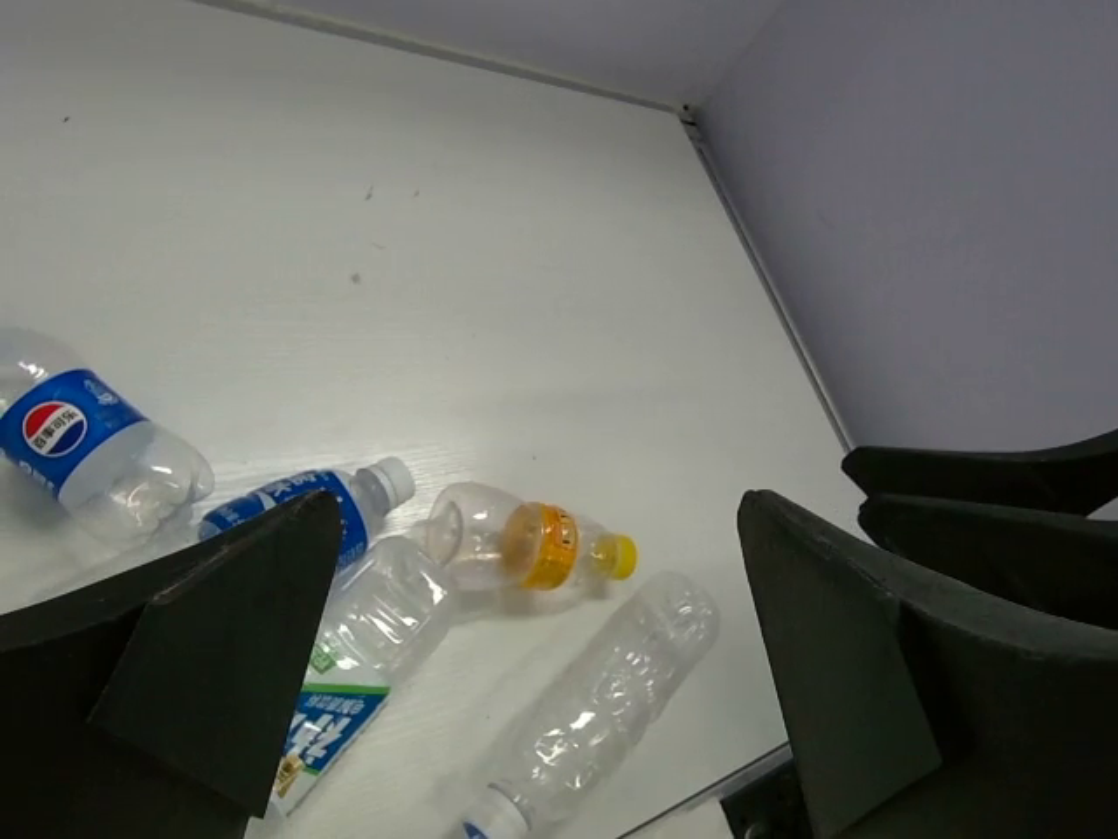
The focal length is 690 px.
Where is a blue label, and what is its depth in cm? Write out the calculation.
Pixel: (63, 418)
Endpoints: (33, 388), (88, 451)
Span in the image = sqrt((88 - 33)^2 + (451 - 388)^2) = 84 px
Actual span: about 4.0 cm
Depth = focal length * actual span / span in the image = 690 * 4.0 / 84 = 32.9 cm
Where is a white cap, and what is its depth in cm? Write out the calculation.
Pixel: (486, 808)
Endpoints: (469, 813), (521, 813)
Span in the image = 521 - 469 = 52 px
Actual span: about 2.8 cm
Depth = focal length * actual span / span in the image = 690 * 2.8 / 52 = 37.2 cm
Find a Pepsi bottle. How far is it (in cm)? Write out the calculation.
Pixel: (130, 479)
Endpoints: (43, 487), (117, 394)
Span in the image = sqrt((117 - 43)^2 + (487 - 394)^2) = 119 px
Actual span: about 5.4 cm
Depth = focal length * actual span / span in the image = 690 * 5.4 / 119 = 31.3 cm
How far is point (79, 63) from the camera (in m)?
0.477
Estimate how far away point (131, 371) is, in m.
0.400
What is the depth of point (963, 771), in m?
0.069
